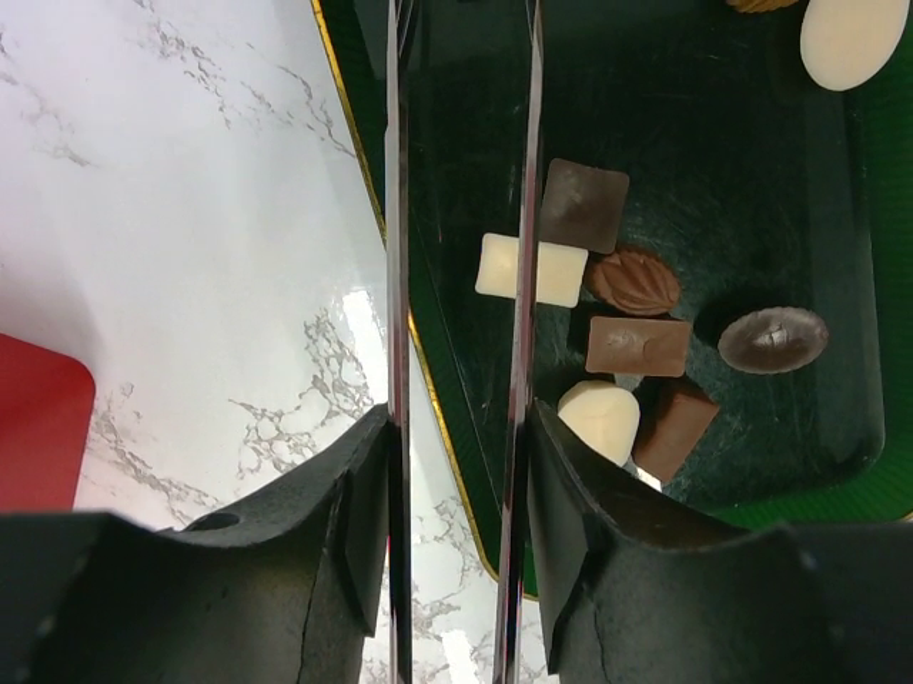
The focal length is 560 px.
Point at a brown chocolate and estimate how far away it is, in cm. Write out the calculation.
Location: (629, 278)
Edges: (594, 259), (676, 303)
Size in pixels = √((676 − 594)² + (303 − 259)²) = 93 px
Real size ≈ 3.3 cm
Distance = focal length × real size ÷ size in pixels = 560 × 3.3 ÷ 93 = 19.9 cm
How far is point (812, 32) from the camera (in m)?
0.175
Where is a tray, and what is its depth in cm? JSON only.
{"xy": [768, 195], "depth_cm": 20.3}
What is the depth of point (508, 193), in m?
0.204
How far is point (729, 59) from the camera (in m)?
0.191
